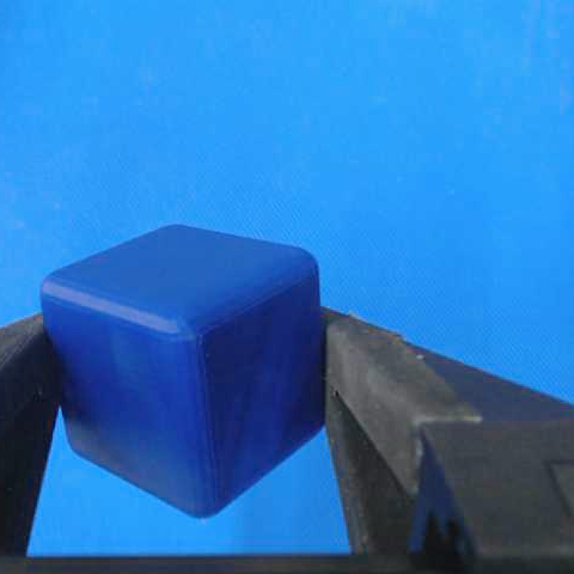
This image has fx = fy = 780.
Determine the physical width of the block. No need to be exact.
Answer:
Approximately 4 centimeters.
What distance separates the block from the camera? No need to be exact.
Answer:
Approximately 11 centimeters.
